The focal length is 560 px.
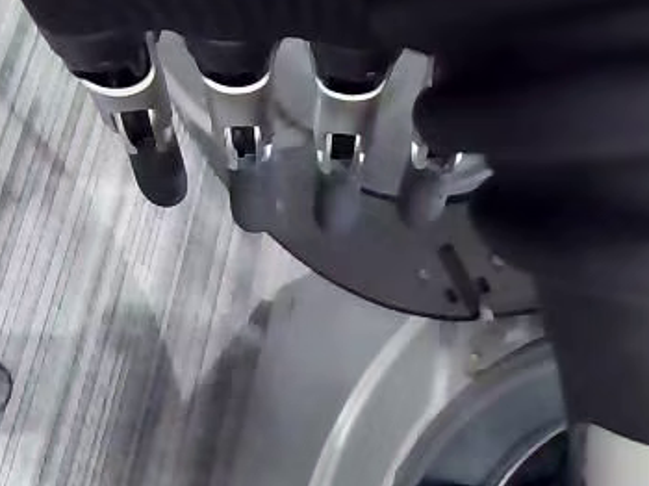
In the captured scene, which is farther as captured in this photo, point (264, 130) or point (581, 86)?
point (264, 130)

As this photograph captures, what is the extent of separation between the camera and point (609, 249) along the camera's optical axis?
54 millimetres

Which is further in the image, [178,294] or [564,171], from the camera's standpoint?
[178,294]

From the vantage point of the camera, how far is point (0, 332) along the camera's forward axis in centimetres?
55.0

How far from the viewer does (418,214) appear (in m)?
0.18

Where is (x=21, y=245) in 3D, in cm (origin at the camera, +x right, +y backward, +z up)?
(-29.5, -57.7, -0.5)

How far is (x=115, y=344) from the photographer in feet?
1.94

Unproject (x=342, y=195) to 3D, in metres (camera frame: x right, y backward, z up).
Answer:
(0.006, -0.186, 0.015)

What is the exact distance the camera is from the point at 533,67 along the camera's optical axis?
5.6 cm

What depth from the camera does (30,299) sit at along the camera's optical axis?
1.867ft

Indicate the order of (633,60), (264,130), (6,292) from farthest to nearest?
1. (6,292)
2. (264,130)
3. (633,60)

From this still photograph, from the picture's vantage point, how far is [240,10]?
91 mm

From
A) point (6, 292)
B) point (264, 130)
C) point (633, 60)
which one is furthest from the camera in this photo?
point (6, 292)

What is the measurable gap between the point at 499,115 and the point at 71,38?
0.08 metres

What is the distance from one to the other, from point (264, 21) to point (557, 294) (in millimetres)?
62

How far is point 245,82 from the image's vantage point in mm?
148

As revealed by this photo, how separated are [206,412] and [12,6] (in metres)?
0.47

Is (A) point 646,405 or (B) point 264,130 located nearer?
(A) point 646,405

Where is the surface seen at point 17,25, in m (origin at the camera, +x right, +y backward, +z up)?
(-0.313, -0.630, 0.221)

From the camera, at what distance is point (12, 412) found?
536 mm

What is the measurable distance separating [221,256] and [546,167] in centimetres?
62.5

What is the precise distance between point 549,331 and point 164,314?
592 mm

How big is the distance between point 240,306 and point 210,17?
581 millimetres
